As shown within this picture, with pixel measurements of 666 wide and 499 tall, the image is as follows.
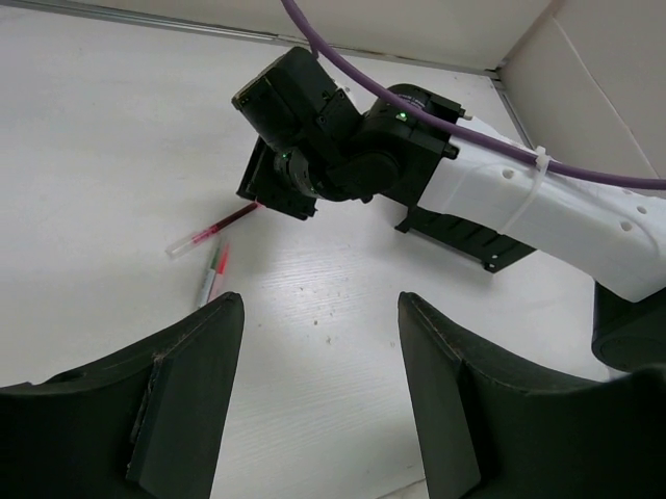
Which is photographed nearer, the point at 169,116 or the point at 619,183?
the point at 619,183

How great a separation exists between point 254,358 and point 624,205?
376 mm

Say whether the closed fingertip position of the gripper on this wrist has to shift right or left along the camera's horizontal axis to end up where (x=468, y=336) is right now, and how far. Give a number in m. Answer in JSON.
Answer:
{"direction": "right", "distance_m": 0.038}

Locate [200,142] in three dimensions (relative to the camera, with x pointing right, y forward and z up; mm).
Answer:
(-186, 555, 154)

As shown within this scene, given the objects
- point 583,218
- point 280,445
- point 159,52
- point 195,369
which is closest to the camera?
point 195,369

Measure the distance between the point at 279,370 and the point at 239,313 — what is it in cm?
34.0

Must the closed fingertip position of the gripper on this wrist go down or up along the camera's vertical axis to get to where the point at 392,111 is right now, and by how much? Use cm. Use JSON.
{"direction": "up", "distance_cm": 11.8}

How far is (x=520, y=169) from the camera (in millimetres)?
280

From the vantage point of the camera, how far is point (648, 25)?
70.6 centimetres

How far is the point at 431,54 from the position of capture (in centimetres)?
87.0

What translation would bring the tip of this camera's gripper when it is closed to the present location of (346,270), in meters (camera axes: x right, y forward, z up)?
(0.019, 0.408, -0.005)

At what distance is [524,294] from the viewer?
0.669 meters

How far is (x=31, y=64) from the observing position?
50.9 centimetres

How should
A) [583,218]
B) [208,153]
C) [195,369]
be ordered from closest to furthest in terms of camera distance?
1. [195,369]
2. [583,218]
3. [208,153]

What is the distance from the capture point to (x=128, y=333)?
1.386 ft

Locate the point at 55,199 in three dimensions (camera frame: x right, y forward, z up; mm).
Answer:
(-314, 452, 63)

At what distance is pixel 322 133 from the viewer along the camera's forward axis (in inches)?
12.03

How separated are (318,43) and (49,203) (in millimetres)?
361

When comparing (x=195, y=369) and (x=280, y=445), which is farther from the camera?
(x=280, y=445)

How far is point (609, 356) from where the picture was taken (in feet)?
1.088

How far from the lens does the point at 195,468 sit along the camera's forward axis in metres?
0.098

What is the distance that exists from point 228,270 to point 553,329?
0.523 meters

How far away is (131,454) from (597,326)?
0.358 metres

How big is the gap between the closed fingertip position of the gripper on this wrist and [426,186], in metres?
0.176

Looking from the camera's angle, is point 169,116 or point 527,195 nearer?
point 527,195

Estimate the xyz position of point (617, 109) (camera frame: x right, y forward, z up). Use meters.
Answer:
(0.531, 0.759, 0.275)

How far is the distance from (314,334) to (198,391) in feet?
1.332
